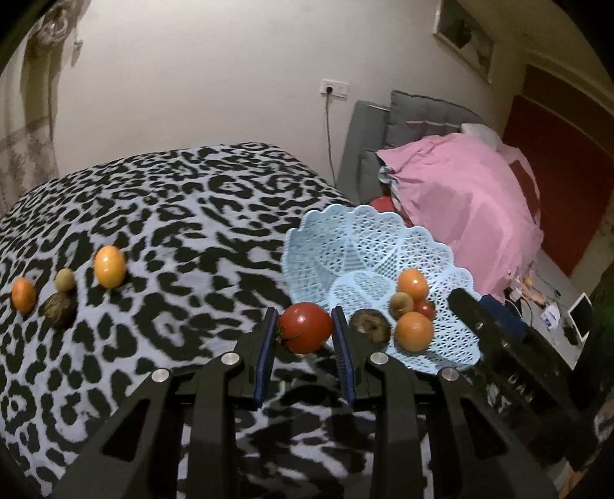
Is the distance from the camera to pixel (499, 335) smaller than the distance from the camera to pixel (361, 91)? (yes/no)
=> Yes
Work out how far pixel (416, 105) is from the camera's viewpoint. Answer in millimetres.
=> 1070
Pixel (353, 362) is how far from the camera in millimetres?
=> 78
